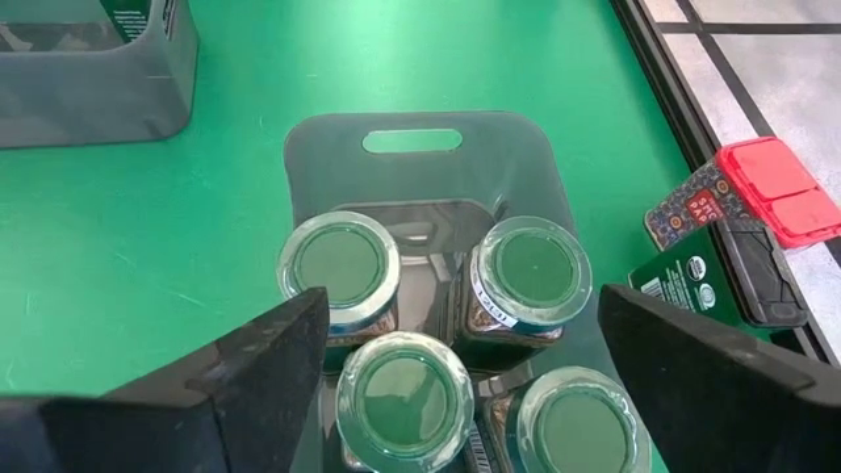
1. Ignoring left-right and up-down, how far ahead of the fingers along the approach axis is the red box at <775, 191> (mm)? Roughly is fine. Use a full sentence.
Projected onto the approach axis, the distance from the fingertips to the red box at <775, 191> comes to 129 mm.
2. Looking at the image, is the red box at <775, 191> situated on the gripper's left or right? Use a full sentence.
In this image, the red box at <775, 191> sits on the gripper's right.
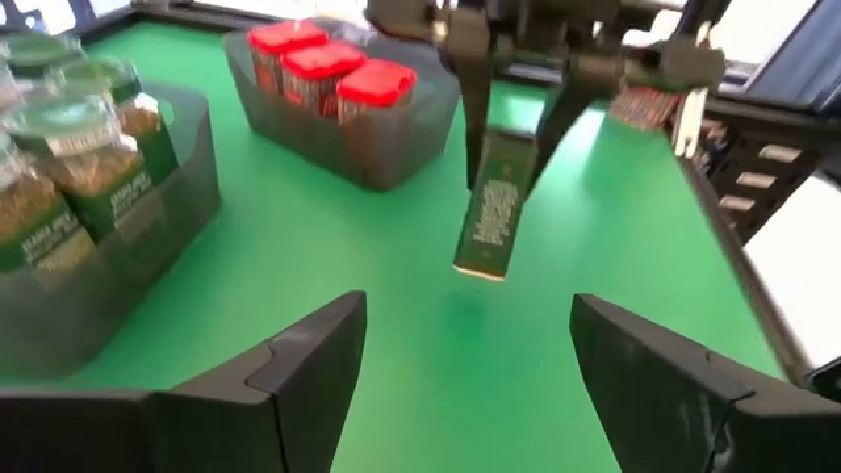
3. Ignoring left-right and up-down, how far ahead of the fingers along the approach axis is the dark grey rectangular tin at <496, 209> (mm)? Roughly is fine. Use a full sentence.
Projected onto the approach axis, the distance from the fingertips to the dark grey rectangular tin at <496, 209> comes to 124 mm.
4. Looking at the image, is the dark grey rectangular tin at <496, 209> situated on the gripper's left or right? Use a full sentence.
In this image, the dark grey rectangular tin at <496, 209> sits on the gripper's right.
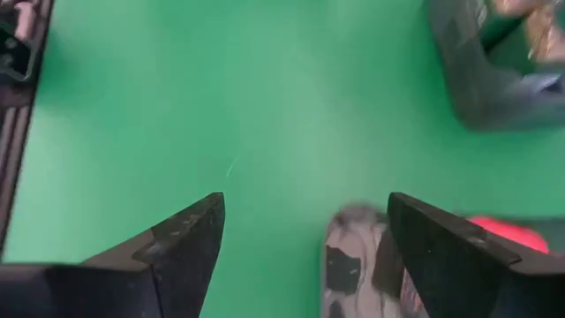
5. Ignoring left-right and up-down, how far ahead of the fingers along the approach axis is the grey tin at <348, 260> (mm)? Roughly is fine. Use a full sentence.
Projected onto the approach axis, the distance from the fingertips to the grey tin at <348, 260> comes to 99 mm.
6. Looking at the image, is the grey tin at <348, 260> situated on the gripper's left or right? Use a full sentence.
In this image, the grey tin at <348, 260> sits on the gripper's right.
